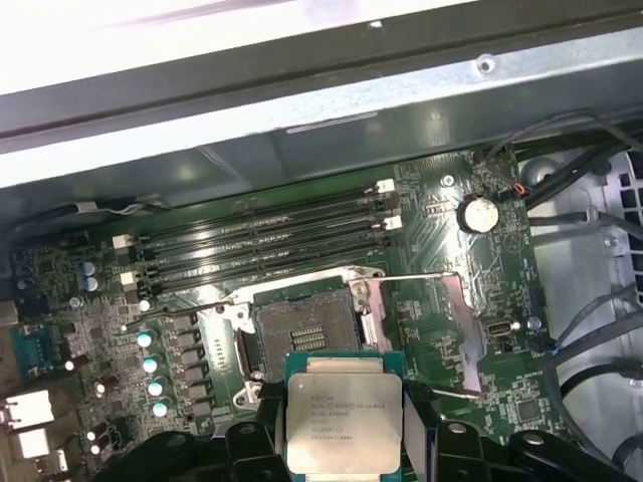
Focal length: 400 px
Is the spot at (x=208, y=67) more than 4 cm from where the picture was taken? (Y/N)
Y

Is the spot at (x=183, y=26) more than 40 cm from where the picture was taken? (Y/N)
N

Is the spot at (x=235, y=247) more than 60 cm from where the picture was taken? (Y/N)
N

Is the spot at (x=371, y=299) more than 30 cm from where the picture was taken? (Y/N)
N

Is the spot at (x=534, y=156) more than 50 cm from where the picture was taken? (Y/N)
N

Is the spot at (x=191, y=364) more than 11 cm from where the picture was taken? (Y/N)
Y

